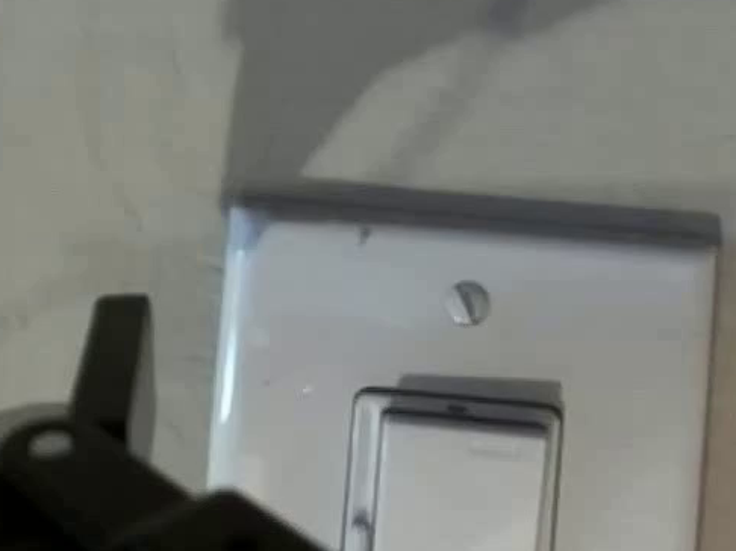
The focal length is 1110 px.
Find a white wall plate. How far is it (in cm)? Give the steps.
Position in the image: (436, 317)
Endpoints: (219, 371), (705, 411)
Size in pixels = sqrt((705 - 219)^2 + (411 - 371)^2) = 488 px
Physical size ≈ 7.7 cm
Depth = focal length * physical size / size in pixels = 1110 * 7.7 / 488 = 17.5 cm
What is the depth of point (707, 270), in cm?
17.5
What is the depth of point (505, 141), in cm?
18.3
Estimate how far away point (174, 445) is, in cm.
18.6
